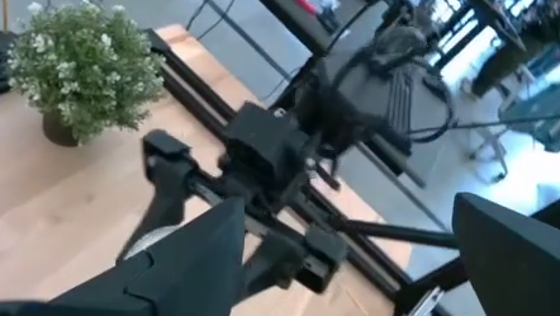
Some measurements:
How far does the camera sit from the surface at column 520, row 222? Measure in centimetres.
approx. 8.1 centimetres

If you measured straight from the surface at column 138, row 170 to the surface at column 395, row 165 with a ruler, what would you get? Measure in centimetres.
approx. 64.5 centimetres

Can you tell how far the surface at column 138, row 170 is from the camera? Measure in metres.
approx. 0.674 metres

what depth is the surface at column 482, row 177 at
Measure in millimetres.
approx. 3506 millimetres

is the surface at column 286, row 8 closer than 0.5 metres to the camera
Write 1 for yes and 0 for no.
0

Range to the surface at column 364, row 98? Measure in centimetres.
approx. 31.2 centimetres

